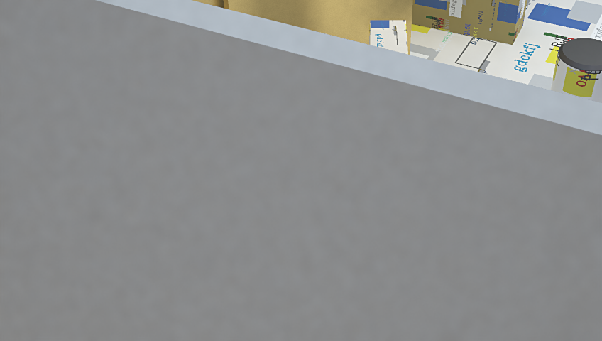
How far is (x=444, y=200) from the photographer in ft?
1.145

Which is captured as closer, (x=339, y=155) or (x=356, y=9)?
(x=339, y=155)

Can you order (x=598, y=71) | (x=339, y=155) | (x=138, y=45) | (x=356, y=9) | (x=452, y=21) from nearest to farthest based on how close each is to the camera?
(x=339, y=155) → (x=138, y=45) → (x=598, y=71) → (x=356, y=9) → (x=452, y=21)

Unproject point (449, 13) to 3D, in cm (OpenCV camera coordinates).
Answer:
(21.7, -23.0, 113.9)

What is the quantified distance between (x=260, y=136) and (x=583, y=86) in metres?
0.604

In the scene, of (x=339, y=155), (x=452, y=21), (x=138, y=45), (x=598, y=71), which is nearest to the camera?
(x=339, y=155)

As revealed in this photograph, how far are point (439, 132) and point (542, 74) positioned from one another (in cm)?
79.5

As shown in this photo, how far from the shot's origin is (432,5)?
114.4cm

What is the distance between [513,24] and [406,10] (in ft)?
0.671

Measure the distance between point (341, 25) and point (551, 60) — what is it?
330 millimetres

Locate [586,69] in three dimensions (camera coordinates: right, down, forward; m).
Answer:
(0.317, -0.112, 0.864)

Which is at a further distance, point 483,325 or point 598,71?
point 598,71

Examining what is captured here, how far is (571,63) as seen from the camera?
873mm

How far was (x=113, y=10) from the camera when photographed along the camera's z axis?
0.383 m

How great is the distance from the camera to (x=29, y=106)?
475 millimetres

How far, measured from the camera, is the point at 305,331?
0.473 m

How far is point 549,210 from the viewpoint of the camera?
32.3 cm

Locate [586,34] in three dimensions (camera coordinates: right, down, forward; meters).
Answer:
(0.418, -0.199, 1.137)

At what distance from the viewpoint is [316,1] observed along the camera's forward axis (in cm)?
92.1

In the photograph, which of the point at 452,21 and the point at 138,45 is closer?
the point at 138,45

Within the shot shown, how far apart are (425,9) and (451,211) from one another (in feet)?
2.791

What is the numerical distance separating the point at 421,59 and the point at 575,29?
0.904 meters

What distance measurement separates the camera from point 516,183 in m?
0.323
